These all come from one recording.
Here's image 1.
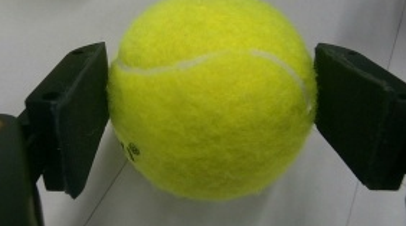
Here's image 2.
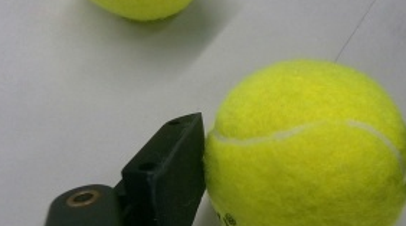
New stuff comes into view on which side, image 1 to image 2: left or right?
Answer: Left
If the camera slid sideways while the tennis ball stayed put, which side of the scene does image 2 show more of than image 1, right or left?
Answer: Left
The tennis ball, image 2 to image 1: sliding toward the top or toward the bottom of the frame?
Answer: Toward the top
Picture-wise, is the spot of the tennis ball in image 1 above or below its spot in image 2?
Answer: Above
